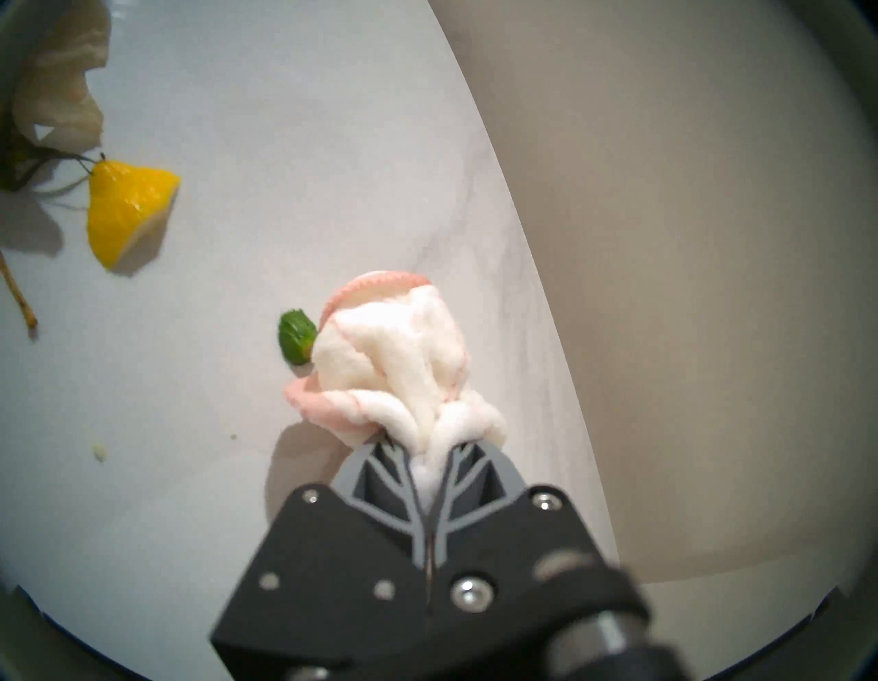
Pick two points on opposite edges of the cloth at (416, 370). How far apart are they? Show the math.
Actual size ≈ 5.1 cm
Edges: (341, 439), (460, 331)
Apparent size = √((460 − 341)² + (439 − 331)²) = 161 px
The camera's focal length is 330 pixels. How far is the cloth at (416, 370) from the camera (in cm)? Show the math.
Distance from the camera = focal length × actual size / apparent size = 330 × 5.1 / 161 = 10.5 cm
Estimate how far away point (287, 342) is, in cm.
12.3
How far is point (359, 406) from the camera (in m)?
0.09
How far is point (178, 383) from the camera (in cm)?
9.0
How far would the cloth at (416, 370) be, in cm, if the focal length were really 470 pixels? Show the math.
Distance from the camera = focal length × actual size / apparent size = 470 × 5.1 / 161 = 14.9 cm
